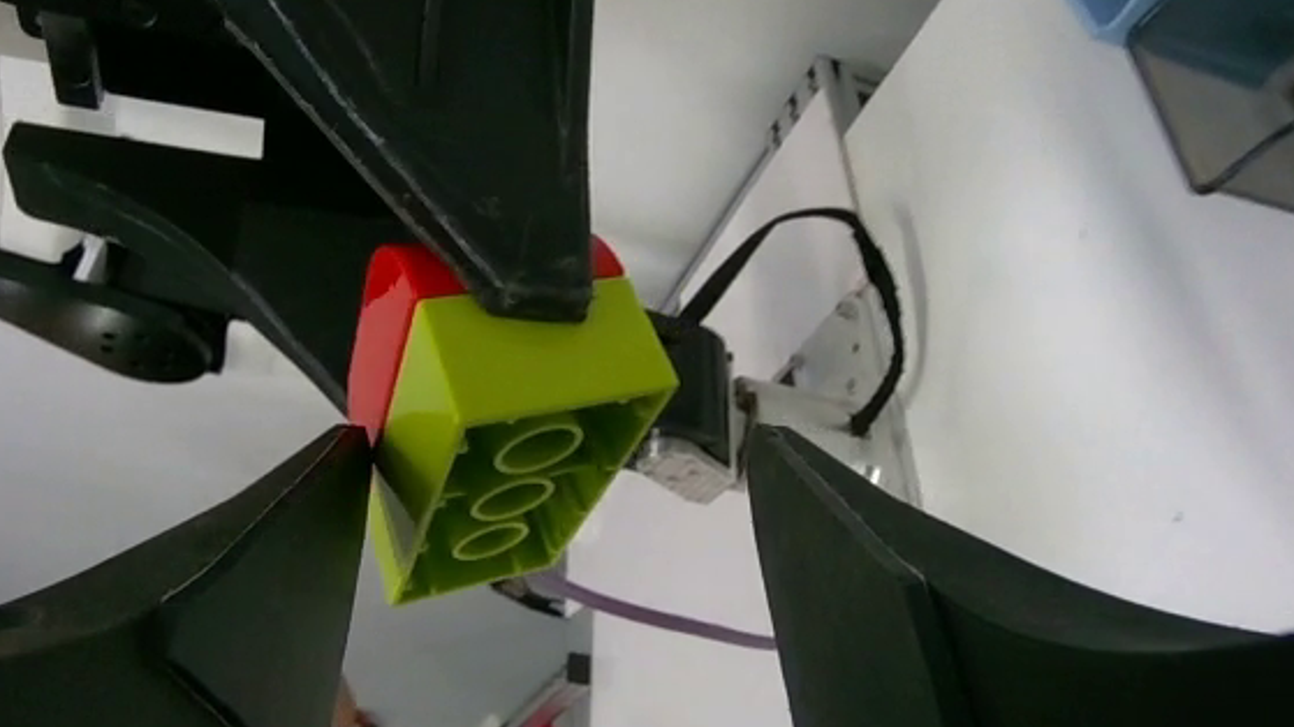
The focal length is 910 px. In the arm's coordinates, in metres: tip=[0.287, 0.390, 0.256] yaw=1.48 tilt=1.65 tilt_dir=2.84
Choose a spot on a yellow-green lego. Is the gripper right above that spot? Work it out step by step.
Yellow-green lego: at (517, 415)
Spot straight below the gripper: (559, 442)
Gap right in the picture ≈ 0.024 m, after correcting for the viewing angle (in raw pixels, the point is left of the landing spot)
Gap up in the picture ≈ -0.023 m, after correcting for the viewing angle (in raw pixels, the point is above the landing spot)
Picture right, in the arm's axes = (cos(yaw), sin(yaw)) = (cos(1.48), sin(1.48)) = (0.091, 0.996)
Picture up, in the arm's axes = (-sin(yaw), cos(yaw)) = (-0.996, 0.091)
Move = gap right × picture right + gap up × picture up = 0.024 × (0.091, 0.996) + (-0.023) × (-0.996, 0.091) = (0.025, 0.022) m
Goal = tip + move = (0.287, 0.390) + (0.025, 0.022) = (0.312, 0.412) m
Length of the move = √(0.025² + 0.022²) = 0.033 m
Lined up (within 0.02 m)? 0.033 ≥ 0.02, so no
